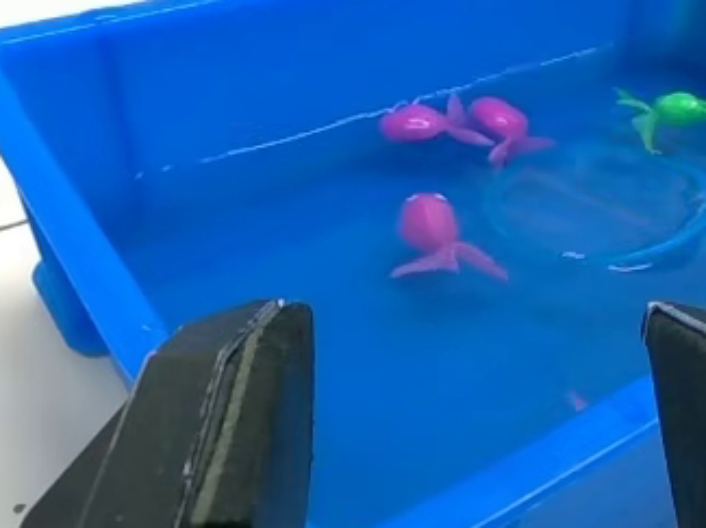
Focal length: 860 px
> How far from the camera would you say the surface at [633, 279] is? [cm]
About 25.4 centimetres.
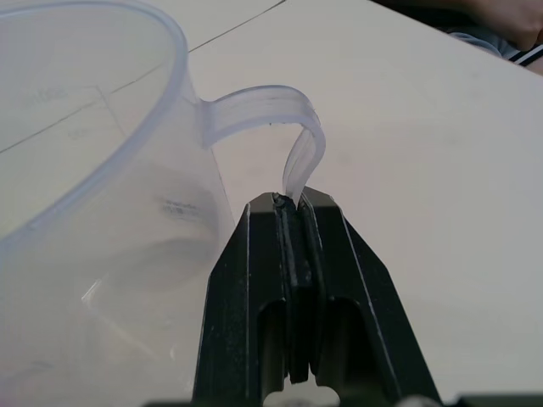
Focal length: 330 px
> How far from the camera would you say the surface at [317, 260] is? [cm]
About 6.3 centimetres.
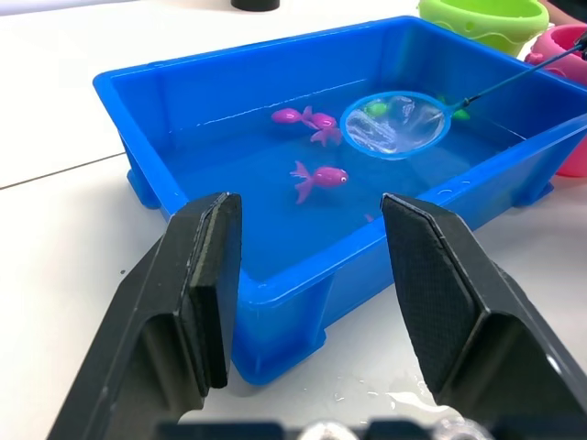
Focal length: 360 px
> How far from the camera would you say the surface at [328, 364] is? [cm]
About 17.7 centimetres.
